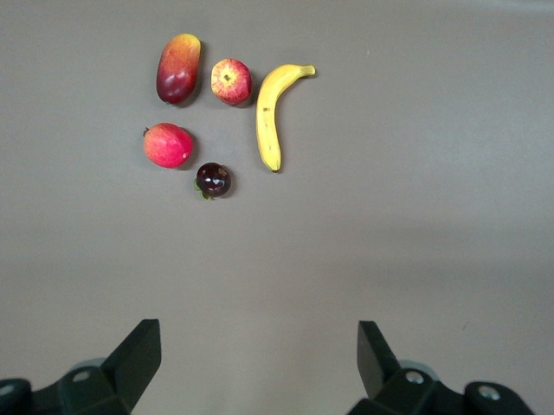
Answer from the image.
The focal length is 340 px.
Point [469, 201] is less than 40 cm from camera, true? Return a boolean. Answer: False
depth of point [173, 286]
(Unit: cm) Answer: 64.8
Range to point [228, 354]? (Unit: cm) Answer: 65.4
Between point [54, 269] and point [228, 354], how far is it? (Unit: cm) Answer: 38.6
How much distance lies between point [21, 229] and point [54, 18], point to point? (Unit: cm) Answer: 40.6
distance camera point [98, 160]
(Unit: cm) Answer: 63.4
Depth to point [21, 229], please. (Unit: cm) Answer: 65.6
